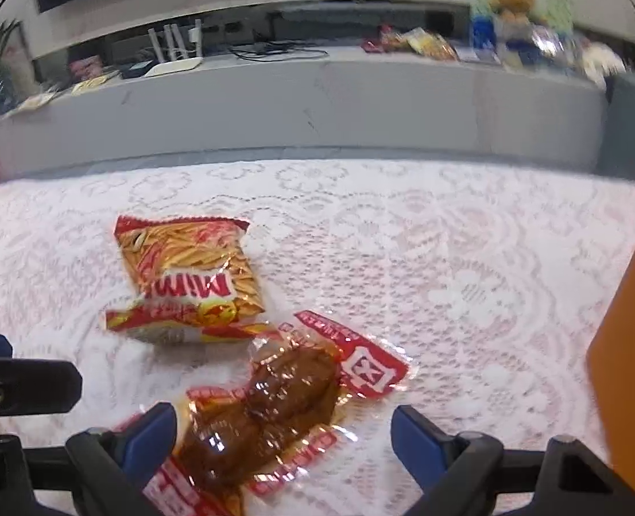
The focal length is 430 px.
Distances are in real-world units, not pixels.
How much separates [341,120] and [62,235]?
114.4 centimetres

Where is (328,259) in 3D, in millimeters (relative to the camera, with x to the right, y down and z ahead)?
(7, 1, 266)

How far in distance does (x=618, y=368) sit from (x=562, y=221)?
0.547ft

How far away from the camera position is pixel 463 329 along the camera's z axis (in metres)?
0.213

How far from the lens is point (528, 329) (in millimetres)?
209

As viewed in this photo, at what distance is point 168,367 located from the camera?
0.203 m

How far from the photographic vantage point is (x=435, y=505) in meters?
0.063

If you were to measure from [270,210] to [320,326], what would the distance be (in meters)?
0.134

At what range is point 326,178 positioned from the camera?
0.352 meters

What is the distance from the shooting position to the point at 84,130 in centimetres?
144.2

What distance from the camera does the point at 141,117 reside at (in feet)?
4.586

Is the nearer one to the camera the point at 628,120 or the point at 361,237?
the point at 361,237

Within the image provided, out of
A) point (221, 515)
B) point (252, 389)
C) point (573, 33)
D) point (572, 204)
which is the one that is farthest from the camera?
point (573, 33)

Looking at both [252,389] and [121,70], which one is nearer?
[252,389]

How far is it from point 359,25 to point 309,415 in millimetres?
1574

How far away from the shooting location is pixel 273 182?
352 millimetres

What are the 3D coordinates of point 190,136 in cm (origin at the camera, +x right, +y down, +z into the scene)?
(-43.9, -43.8, 143.6)

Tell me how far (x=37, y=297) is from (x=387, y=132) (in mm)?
1245

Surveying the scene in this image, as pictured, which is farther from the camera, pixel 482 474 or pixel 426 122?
pixel 426 122

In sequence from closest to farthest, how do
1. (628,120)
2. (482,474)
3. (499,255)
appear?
(482,474) → (499,255) → (628,120)

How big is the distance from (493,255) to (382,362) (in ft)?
0.391

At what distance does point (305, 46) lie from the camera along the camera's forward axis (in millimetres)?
1432

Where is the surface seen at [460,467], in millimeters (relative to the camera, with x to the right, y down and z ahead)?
(31, 43, 78)
